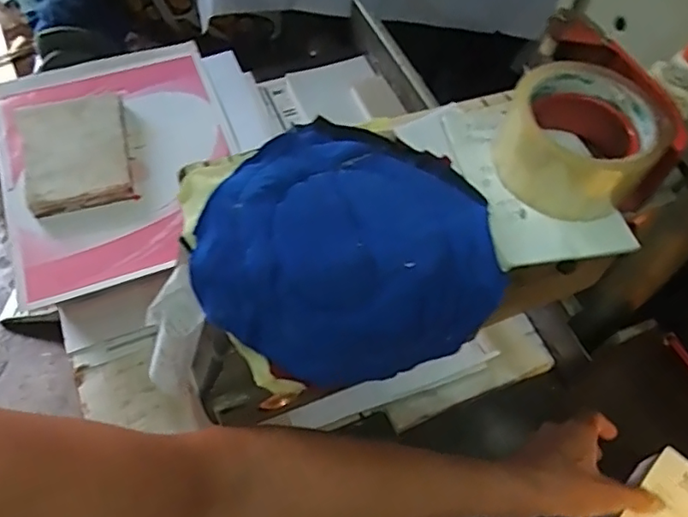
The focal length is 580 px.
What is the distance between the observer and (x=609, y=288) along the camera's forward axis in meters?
0.567

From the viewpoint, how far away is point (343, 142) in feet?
1.252

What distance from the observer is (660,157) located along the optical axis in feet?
1.149

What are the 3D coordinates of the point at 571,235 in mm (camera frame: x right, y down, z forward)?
(143, -14, 367)

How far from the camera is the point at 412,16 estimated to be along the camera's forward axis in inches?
35.72

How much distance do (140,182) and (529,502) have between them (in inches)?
18.70

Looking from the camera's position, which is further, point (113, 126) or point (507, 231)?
point (113, 126)

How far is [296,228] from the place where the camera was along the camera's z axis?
0.351 metres

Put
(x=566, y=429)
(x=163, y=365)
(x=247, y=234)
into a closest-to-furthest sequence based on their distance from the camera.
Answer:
1. (x=247, y=234)
2. (x=163, y=365)
3. (x=566, y=429)

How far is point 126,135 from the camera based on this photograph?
24.97 inches

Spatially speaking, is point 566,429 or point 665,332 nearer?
point 566,429

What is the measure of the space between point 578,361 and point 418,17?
58.3cm

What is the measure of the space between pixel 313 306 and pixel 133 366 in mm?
362

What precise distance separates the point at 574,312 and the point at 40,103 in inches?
24.76

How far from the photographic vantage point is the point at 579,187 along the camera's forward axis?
14.32 inches

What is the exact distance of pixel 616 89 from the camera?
1.244ft

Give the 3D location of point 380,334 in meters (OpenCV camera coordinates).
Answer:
(0.022, 0.045, 0.344)

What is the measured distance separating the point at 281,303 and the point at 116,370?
1.194ft

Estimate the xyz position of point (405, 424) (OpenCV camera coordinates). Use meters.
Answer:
(0.061, 0.166, 0.582)

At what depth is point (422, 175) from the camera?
1.221ft

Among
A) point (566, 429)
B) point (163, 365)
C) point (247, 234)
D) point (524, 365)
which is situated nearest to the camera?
point (247, 234)

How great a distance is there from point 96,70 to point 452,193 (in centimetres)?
53.5
